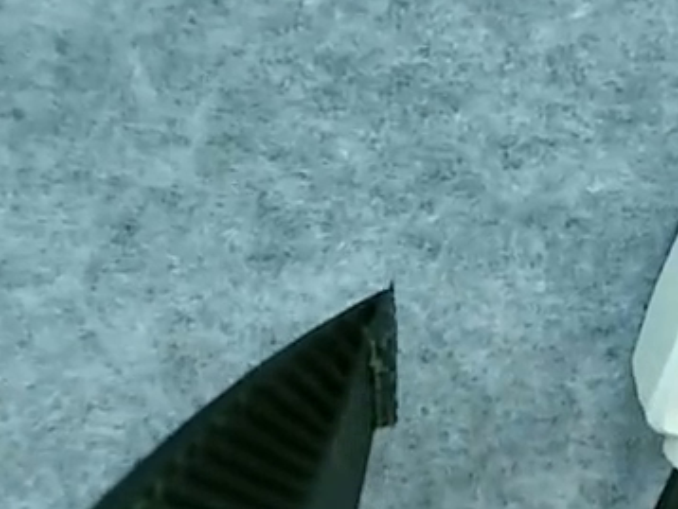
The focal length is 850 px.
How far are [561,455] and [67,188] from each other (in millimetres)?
95

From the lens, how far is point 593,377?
0.145 meters

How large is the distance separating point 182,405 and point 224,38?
66 mm

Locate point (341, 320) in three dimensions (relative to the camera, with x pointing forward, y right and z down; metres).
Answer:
(0.121, 0.000, 0.009)

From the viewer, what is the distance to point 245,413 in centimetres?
10.3

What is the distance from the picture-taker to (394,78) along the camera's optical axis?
0.127 m

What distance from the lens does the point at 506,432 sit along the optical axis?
152 mm

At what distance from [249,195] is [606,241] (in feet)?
0.190

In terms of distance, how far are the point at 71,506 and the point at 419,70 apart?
105 mm

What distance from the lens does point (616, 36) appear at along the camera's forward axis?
0.120m

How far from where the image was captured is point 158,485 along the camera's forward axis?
92 mm

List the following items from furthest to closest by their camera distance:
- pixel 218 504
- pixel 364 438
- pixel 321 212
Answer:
1. pixel 321 212
2. pixel 364 438
3. pixel 218 504

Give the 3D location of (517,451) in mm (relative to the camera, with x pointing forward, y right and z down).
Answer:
(153, 32, 35)

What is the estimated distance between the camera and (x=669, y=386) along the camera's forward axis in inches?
5.09

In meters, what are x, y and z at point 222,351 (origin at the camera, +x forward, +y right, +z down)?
(0.151, -0.020, 0.016)

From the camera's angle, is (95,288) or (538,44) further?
(95,288)

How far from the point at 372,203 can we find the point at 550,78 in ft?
0.112

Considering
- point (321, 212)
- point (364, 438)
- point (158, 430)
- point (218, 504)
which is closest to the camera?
point (218, 504)

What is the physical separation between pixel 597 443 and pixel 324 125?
0.075 m

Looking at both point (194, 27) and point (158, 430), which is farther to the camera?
point (158, 430)

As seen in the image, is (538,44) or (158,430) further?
(158,430)

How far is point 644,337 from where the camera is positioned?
0.450ft

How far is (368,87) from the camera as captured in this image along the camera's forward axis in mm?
128
